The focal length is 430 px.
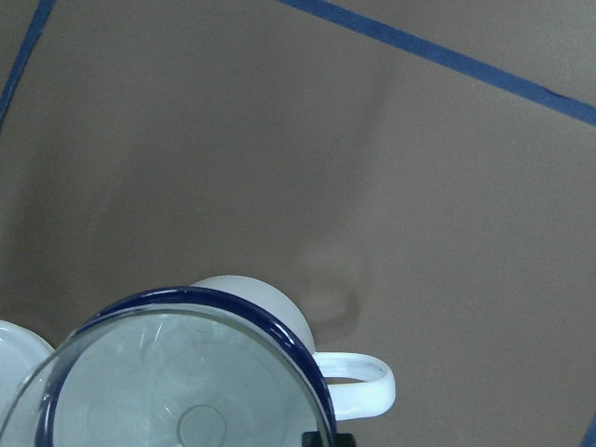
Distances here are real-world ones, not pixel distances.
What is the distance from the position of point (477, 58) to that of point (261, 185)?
0.144 m

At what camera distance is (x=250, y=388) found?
0.578 feet

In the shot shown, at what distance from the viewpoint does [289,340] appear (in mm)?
171

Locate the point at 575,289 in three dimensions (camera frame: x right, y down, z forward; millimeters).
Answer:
(156, 36, 243)

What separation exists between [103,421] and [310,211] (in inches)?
5.81

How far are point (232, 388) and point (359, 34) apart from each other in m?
0.203

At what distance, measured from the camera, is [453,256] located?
0.818 feet

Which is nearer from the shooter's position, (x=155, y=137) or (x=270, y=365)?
(x=270, y=365)

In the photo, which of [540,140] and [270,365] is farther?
[540,140]

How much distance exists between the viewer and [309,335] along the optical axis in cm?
25.3

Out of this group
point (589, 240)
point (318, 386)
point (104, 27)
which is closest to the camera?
point (318, 386)

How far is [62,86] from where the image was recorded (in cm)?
26.9

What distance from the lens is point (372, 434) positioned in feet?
0.836

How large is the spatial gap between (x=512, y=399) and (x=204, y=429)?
0.176 metres

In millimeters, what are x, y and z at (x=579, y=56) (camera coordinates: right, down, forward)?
(158, -95, 241)

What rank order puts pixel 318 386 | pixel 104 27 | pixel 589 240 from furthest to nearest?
pixel 104 27 > pixel 589 240 > pixel 318 386

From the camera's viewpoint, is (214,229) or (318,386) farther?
(214,229)

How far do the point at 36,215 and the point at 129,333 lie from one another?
0.146m

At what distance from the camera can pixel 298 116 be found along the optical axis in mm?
256

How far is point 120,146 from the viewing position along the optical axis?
26.6 cm

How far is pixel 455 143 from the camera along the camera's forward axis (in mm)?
248

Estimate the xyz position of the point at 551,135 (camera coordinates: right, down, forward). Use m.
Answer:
(0.143, -0.051, 0.243)

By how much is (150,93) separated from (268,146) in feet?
0.264
